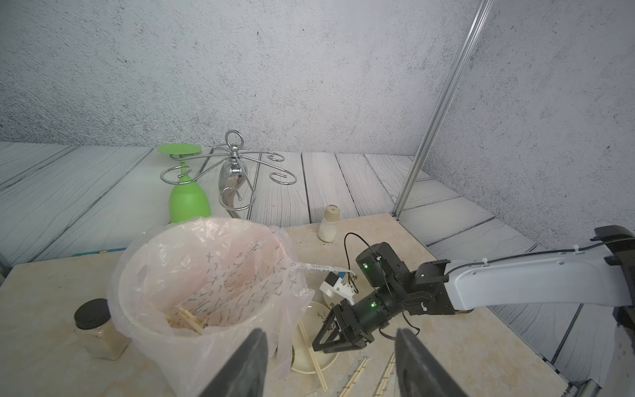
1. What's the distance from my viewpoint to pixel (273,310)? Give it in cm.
The camera is 26.5cm from pixel (273,310).
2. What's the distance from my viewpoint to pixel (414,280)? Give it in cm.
The camera is 38.2cm from pixel (414,280).
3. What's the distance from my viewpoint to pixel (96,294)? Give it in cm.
The camera is 45.9cm from pixel (96,294).
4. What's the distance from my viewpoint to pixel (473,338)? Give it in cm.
The camera is 57.6cm from pixel (473,338).
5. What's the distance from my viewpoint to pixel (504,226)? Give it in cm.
The camera is 69.1cm from pixel (504,226).
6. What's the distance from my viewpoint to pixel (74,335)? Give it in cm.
The camera is 39.8cm from pixel (74,335).
